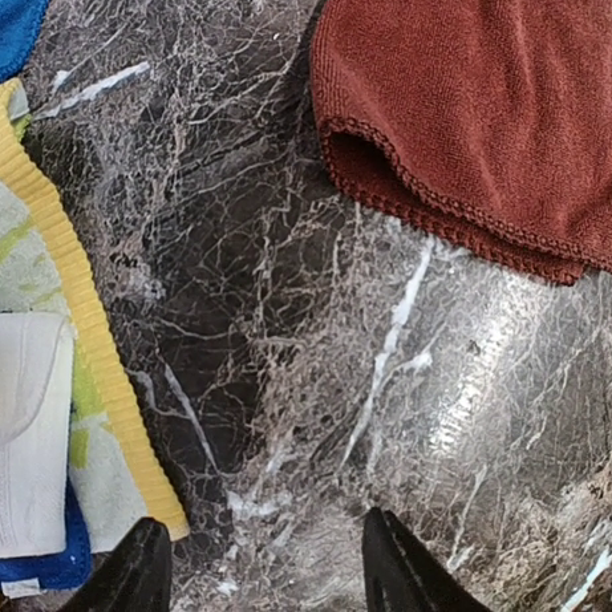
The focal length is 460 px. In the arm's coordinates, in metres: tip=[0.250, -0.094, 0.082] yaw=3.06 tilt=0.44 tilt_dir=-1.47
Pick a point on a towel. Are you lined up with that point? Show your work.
Towel: at (478, 97)
Spot straight below the gripper: (283, 441)
Gap right in the image ≈ 0.079 m
Gap up in the image ≈ 0.129 m
Image right, in the arm's axes = (cos(yaw), sin(yaw)) = (cos(3.06), sin(3.06)) = (-0.997, 0.082)
Image up, in the arm's axes = (-sin(yaw), cos(yaw)) = (-0.082, -0.997)
Move = gap right × image right + gap up × image up = 0.079 × (-0.997, 0.082) + 0.129 × (-0.082, -0.997) = (-0.089, -0.122) m
Target = tip + move = (0.250, -0.094) + (-0.089, -0.122) = (0.161, -0.216) m
Length of the move = √((-0.089)² + (-0.122)²) = 0.151 m
Lined up (within 0.02 m)? 0.151 ≥ 0.02, so no
